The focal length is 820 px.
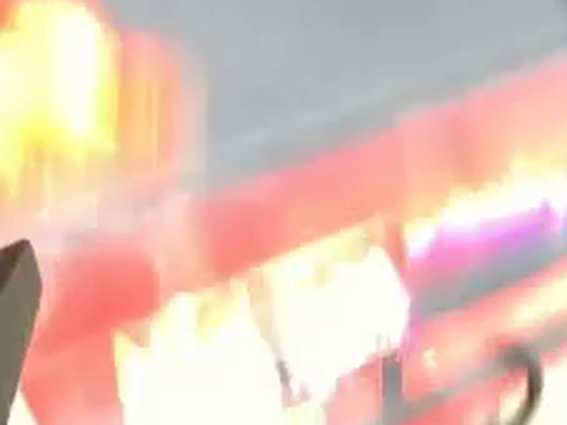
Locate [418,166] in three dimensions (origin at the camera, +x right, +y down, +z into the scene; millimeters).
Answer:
(44, -14, 269)

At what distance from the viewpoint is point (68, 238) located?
0.792ft

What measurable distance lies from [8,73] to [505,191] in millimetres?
170

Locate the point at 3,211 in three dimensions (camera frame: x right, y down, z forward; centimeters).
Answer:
(-8.2, 0.1, 24.3)

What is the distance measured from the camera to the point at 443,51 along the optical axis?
0.917 ft

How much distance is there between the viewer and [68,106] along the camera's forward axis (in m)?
0.244

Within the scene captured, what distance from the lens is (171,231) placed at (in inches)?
9.67

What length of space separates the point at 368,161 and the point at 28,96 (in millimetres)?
102

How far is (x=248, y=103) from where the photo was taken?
26.6 cm

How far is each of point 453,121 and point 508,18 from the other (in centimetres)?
4.6

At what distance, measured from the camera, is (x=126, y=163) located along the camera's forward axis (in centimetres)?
25.4

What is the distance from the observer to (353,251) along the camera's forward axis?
0.911 ft

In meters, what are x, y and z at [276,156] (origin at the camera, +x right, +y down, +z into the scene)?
(-0.002, -0.016, 0.258)

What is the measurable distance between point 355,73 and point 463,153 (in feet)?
0.144

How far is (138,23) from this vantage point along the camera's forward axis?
0.276m

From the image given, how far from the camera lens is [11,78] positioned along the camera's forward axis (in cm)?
23.2
